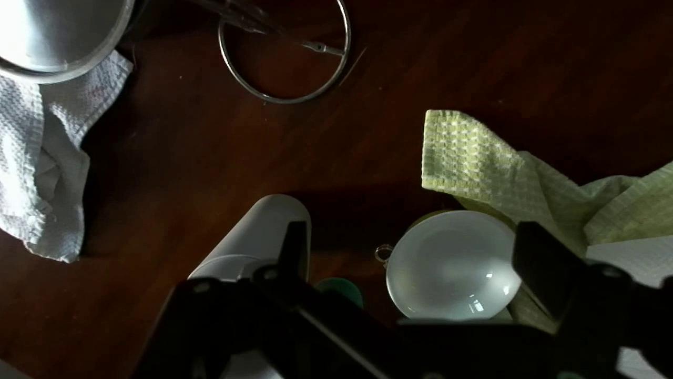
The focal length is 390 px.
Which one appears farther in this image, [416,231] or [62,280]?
[62,280]

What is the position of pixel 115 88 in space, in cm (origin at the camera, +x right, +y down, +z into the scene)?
(-22.0, -10.2, 38.0)

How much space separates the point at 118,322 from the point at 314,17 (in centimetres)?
42.1

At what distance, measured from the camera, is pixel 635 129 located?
0.39 metres

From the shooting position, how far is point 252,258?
25.4cm

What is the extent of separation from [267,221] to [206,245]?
144 millimetres

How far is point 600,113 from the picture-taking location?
1.272 feet

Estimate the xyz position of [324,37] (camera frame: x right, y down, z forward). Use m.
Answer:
(-0.014, -0.149, 0.370)

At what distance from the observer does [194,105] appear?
1.284ft

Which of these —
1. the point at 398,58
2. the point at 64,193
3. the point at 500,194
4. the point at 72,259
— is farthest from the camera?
the point at 72,259

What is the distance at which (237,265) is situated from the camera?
0.25 metres

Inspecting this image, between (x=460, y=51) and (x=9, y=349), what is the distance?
63.7cm

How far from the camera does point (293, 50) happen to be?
1.229 ft

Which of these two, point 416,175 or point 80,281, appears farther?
point 80,281

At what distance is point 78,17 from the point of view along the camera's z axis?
294 mm

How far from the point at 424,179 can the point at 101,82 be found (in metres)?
0.33

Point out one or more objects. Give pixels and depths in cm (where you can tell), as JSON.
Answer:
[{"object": "green cup", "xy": [338, 288]}, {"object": "white bowl", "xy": [451, 268], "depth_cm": 41.0}, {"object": "white cup", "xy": [270, 223], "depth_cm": 32.7}]

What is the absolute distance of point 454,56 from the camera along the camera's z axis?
0.37 metres
